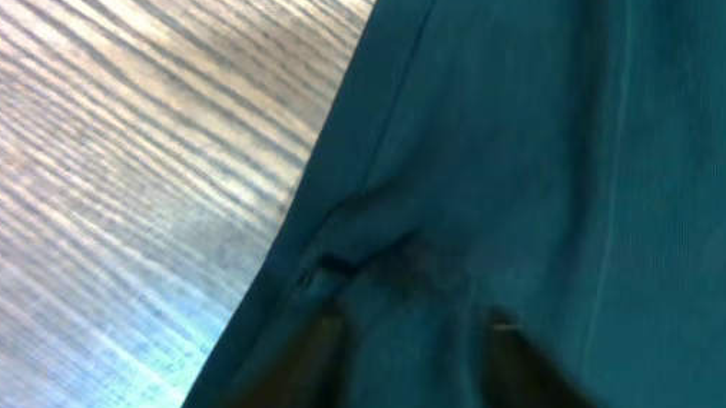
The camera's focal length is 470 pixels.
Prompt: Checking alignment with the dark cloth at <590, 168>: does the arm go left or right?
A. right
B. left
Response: A. right

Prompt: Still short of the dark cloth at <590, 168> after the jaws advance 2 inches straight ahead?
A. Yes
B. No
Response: A. Yes

